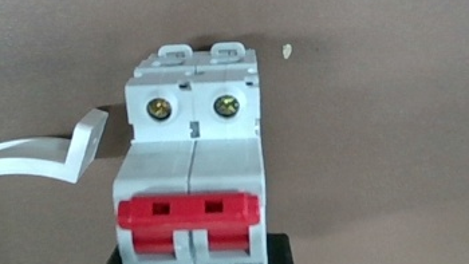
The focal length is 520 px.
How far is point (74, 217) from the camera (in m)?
0.20
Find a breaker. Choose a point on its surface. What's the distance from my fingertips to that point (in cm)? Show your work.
Where the fingertips would meet: pixel (203, 260), depth ≈ 16.4 cm
Breaker: pixel (188, 189), depth ≈ 12.3 cm
Forward = object depth − fingertip depth = 12.3 − 16.4 = -4.1 cm
Right of the fingertips ≈ -0.1 cm
Down from the fingertips ≈ -3.2 cm
Distance = √(forward² + right² + down²) = √((-4.1)² + (-0.1)² + (-3.2)²) = 5.2 cm
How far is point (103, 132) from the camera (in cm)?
19.4
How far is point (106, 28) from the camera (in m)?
0.18
